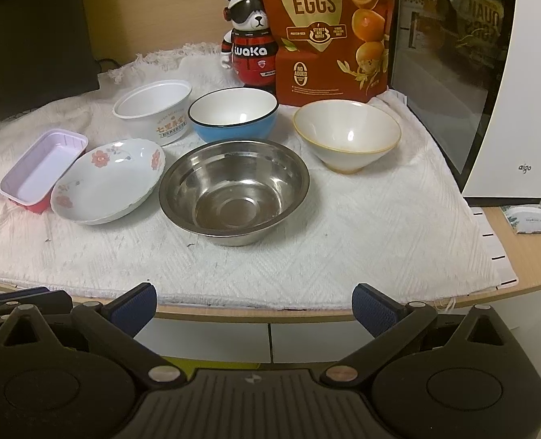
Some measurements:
Of the surface at 57,331 and the steel bowl, which is a longer way from the camera?
The steel bowl
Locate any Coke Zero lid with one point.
Not visible
Guess how far the floral plate is from the lens.
~42.2 cm
I'm wondering how far the surface at 248,238 is from the surface at 330,92.
~37.1 cm
What distance is the blue bowl from the camera at?
~48.9 cm
Estimate the distance between the camera and the cream bowl located at 347,136.
~44.4 cm
Of the two, the surface at 351,1 and the surface at 117,64, which one is farther back?
The surface at 117,64
